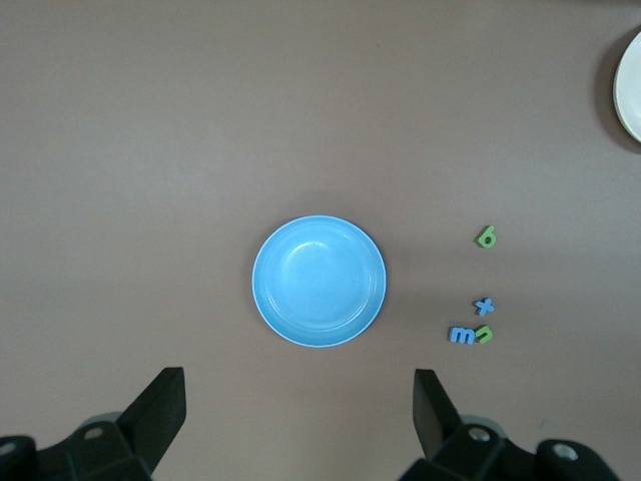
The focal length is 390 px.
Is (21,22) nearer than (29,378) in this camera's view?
Yes

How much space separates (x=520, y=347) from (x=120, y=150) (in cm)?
69.4

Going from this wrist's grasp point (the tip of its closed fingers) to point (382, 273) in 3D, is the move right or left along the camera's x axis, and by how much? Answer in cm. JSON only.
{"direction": "right", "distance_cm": 9.7}

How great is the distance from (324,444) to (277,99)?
0.548 m

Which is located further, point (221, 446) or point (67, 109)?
point (221, 446)

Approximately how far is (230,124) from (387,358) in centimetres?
43.4

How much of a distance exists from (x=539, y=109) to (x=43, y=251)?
0.790m

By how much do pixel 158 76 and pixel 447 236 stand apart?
0.497 metres

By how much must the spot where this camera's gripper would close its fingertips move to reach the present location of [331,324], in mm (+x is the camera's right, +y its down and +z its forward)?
(22, 60, 437)

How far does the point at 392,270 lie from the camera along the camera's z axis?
1.983 feet

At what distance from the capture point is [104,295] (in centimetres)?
60.0

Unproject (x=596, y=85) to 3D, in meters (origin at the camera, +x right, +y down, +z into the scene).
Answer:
(0.416, -0.243, 0.587)

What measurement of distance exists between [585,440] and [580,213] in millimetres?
377

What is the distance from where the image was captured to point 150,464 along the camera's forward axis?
12.2 cm

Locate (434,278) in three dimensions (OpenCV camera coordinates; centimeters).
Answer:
(17.3, 5.2, 60.7)

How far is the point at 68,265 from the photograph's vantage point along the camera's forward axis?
1.949 ft

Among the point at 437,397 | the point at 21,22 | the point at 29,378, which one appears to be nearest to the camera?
the point at 437,397

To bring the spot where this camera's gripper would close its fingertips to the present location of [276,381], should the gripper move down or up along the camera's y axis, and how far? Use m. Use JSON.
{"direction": "down", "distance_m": 0.155}

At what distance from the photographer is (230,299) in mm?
603

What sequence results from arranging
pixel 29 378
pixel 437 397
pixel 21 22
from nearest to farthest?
pixel 437 397, pixel 21 22, pixel 29 378

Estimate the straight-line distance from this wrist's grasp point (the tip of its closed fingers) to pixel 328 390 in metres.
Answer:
0.488

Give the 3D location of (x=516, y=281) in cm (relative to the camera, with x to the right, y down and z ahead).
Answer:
(30.4, 5.7, 61.1)

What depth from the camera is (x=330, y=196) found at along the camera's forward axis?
593 mm

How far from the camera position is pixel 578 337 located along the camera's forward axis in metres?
0.622

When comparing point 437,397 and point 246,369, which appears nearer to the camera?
point 437,397

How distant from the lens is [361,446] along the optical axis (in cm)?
63.1

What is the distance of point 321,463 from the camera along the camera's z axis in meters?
0.632
